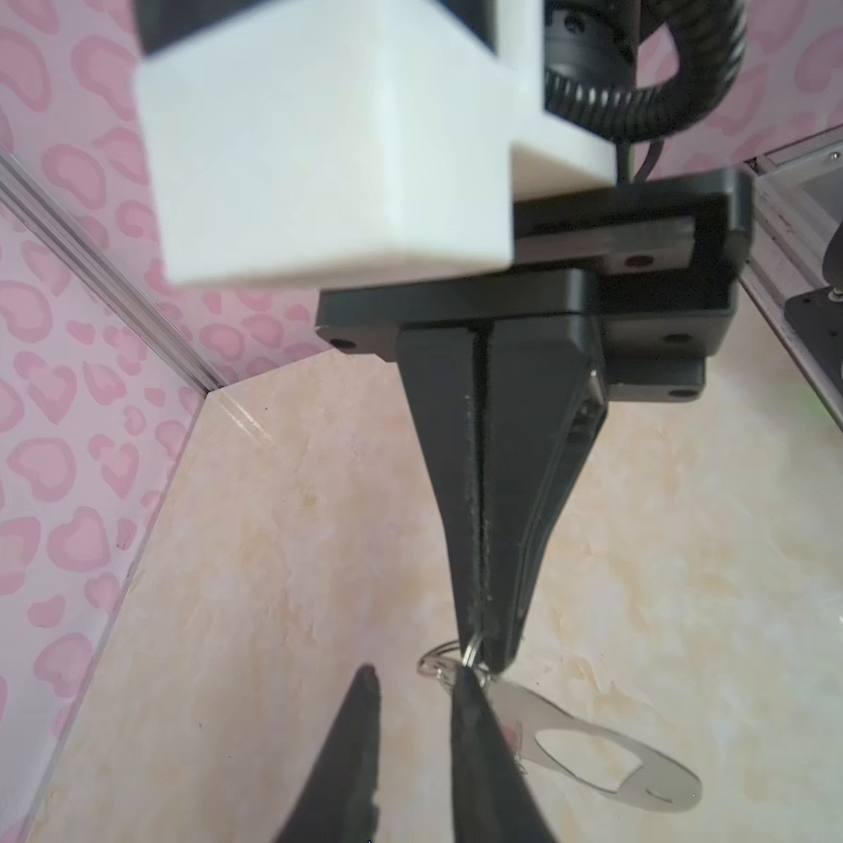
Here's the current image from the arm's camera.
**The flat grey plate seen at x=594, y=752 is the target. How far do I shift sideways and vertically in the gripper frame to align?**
12 cm right, then 21 cm down

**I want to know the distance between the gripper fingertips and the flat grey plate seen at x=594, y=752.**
26 cm

